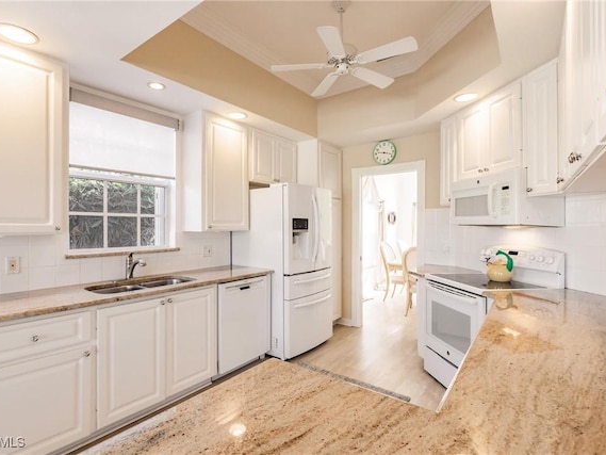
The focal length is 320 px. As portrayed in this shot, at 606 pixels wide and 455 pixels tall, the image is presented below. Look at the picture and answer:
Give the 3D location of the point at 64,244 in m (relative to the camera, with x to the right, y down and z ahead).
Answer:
(-1.72, 0.12, 2.24)

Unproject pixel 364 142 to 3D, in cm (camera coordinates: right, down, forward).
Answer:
(77, -107, 405)

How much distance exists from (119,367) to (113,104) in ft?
6.44

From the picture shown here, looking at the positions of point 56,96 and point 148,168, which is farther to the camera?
point 148,168

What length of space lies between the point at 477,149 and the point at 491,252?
2.84ft

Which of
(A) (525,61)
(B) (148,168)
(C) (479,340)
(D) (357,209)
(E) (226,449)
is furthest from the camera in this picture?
(D) (357,209)

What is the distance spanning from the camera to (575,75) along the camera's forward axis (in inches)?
53.2

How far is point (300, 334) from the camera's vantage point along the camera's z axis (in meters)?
3.26

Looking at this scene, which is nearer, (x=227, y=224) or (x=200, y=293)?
(x=200, y=293)

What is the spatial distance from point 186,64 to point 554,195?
8.94 feet

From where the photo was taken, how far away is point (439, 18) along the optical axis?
258 cm

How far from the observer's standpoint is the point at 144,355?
2129 millimetres

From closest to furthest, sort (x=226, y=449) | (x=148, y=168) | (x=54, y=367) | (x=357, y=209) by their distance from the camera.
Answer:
(x=226, y=449), (x=54, y=367), (x=148, y=168), (x=357, y=209)

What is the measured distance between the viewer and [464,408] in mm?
741

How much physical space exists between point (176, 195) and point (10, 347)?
67.5 inches

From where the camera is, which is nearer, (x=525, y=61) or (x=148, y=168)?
(x=525, y=61)

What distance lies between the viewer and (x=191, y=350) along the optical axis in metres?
2.44

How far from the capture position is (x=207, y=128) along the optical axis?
2.91 m

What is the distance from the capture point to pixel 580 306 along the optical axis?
5.72 ft

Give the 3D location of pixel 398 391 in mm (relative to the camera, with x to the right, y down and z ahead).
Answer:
(765, 1319, 2596)

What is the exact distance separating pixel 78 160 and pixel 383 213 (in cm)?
614

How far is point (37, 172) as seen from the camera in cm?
186

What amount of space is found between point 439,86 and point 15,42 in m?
3.00
